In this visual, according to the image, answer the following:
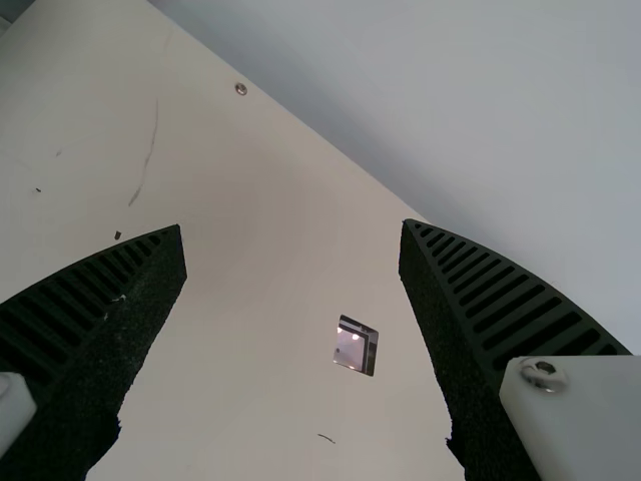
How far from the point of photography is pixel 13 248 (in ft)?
0.819

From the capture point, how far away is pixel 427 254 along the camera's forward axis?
0.112 meters

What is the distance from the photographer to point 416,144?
50.4 cm

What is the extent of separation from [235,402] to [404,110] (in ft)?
1.184

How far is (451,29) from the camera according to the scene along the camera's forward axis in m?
0.376

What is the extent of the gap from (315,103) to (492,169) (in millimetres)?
248

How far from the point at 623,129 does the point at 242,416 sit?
1.621ft

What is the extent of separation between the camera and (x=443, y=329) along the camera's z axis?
3.82 inches

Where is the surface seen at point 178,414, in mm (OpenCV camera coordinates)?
(-106, 134, 289)

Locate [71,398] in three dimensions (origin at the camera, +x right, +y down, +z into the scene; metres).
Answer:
(-0.049, 0.032, 0.076)

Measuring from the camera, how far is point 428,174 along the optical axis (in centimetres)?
54.6

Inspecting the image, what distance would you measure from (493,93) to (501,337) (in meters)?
0.413

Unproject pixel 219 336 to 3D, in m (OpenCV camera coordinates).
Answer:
(-0.084, 0.085, 0.325)

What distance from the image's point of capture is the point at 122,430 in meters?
0.262

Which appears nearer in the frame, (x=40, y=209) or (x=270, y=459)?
(x=40, y=209)

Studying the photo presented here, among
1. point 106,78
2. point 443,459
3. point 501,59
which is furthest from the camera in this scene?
point 443,459

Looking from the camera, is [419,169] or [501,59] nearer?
[501,59]

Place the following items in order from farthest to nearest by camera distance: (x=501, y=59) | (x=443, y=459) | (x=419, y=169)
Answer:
(x=419, y=169) → (x=443, y=459) → (x=501, y=59)

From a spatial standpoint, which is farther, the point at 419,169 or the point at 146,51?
the point at 419,169

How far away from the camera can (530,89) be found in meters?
0.412

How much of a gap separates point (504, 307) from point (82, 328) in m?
0.093

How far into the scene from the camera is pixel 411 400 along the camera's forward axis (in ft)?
1.492

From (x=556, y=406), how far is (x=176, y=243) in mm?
111
